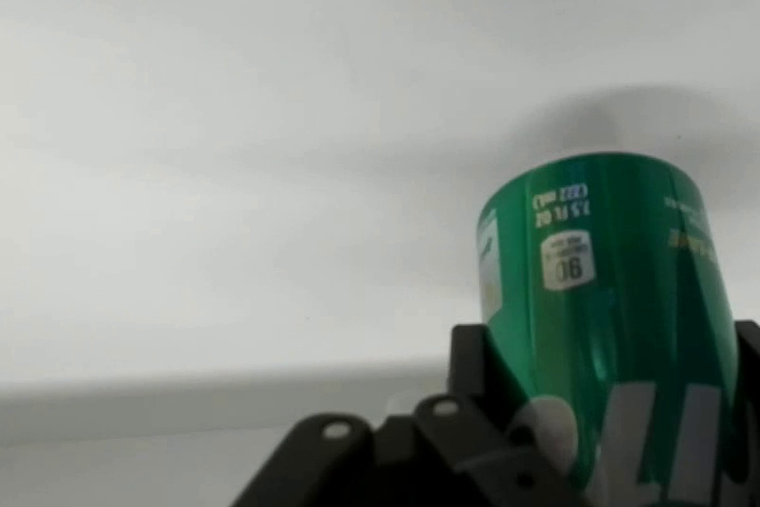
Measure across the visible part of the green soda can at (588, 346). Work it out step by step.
Physical size: about 4.8 cm
Edges: (506, 368), (729, 310)
Size in the image = sqrt((729 - 506)^2 + (368 - 310)^2) = 230 px
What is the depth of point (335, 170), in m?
0.235
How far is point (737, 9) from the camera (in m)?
0.193
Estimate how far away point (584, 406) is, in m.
0.125
